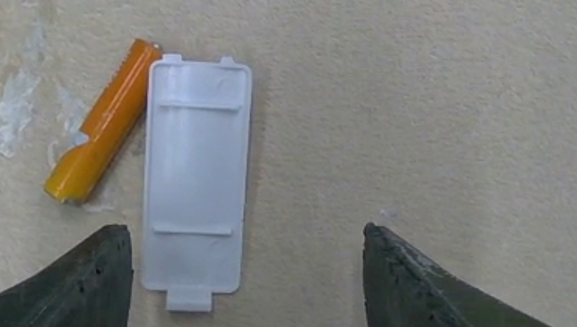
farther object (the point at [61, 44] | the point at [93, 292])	point at [61, 44]
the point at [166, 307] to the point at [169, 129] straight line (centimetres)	4
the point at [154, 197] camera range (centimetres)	16
